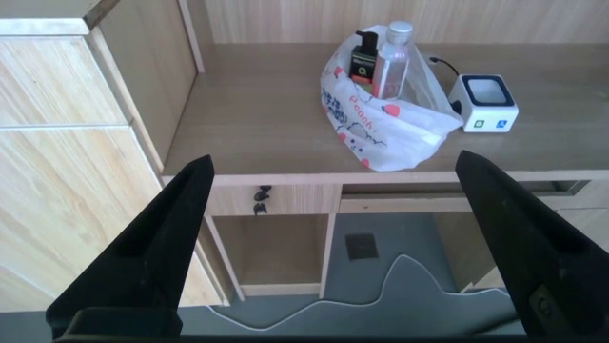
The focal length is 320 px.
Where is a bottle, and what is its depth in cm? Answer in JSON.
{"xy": [392, 58], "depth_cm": 49.2}
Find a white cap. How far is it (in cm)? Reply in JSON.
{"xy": [401, 28], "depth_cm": 47.0}
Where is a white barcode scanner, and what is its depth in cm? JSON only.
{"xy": [481, 99], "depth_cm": 57.5}
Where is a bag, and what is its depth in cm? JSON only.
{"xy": [394, 131], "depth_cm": 48.8}
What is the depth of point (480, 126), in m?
0.581
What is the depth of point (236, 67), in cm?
70.8
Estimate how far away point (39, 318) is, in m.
0.994
